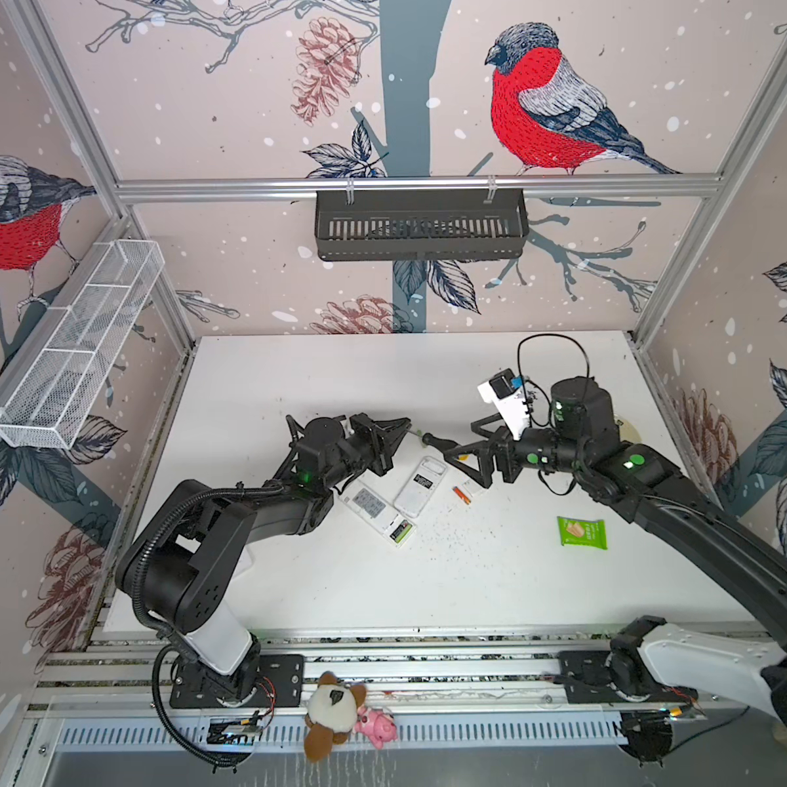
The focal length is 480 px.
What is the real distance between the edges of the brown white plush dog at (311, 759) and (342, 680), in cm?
10.3
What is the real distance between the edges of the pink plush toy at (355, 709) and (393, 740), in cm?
6.5
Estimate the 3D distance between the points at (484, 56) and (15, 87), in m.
0.745
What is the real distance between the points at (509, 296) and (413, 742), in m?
0.925
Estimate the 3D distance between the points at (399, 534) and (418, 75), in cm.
82.0
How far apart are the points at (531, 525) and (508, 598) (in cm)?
14.4
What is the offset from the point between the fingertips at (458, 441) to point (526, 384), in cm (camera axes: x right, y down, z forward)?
7.7, -8.8, -9.5
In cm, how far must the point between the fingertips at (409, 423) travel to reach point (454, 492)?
19.6
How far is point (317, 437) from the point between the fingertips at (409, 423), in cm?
21.3
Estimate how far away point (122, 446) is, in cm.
100.7
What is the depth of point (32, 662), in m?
0.743
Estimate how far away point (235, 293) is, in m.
1.165
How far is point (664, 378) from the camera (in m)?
1.182
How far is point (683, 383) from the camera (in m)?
1.096
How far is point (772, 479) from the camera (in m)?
0.834
